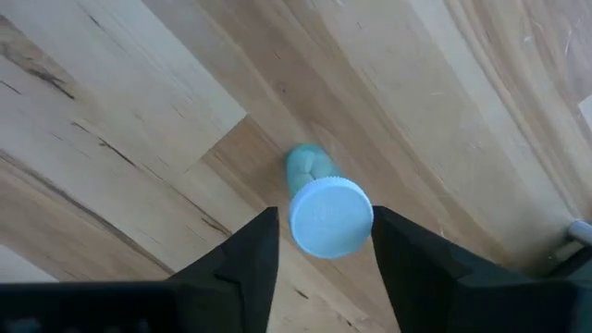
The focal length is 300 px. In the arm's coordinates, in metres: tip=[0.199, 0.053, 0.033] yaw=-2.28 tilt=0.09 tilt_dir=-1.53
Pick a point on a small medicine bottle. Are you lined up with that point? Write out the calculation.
Small medicine bottle: pixel (318, 208)
Spot straight below the gripper: (330, 217)
Error right in the image ~ -0.007 m
Error up in the image ~ 0.011 m
Image right, in the arm's axes = (cos(yaw), sin(yaw)) = (cos(-2.28), sin(-2.28)) = (-0.651, -0.759)
Image up, in the arm's axes = (-sin(yaw), cos(yaw)) = (0.759, -0.651)
Move = error right * image right + error up * image up = -0.007 * (-0.651, -0.759) + 0.011 * (0.759, -0.651) = (0.013, -0.002) m
Goal = tip + move = (0.199, 0.053) + (0.013, -0.002) = (0.212, 0.051) m
Distance to move = sqrt(0.013**2 + (-0.002)**2) = 0.013 m
Lined up (within 0.02 m)? 0.013 < 0.02, so yes
